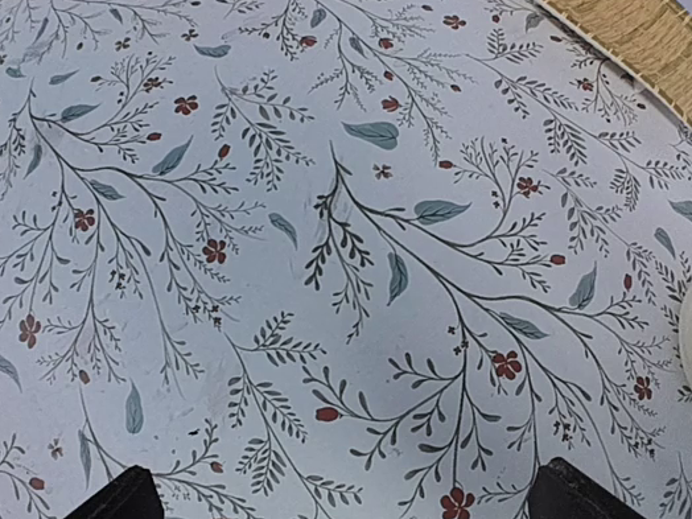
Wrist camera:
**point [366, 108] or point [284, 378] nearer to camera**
point [284, 378]

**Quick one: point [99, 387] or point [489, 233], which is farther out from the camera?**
point [489, 233]

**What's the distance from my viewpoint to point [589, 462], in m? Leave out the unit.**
0.198

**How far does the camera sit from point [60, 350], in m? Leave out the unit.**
0.209

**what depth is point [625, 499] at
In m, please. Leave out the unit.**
0.191

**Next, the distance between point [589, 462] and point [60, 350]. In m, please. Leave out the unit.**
0.293

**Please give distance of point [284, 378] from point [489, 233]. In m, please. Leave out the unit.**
0.133

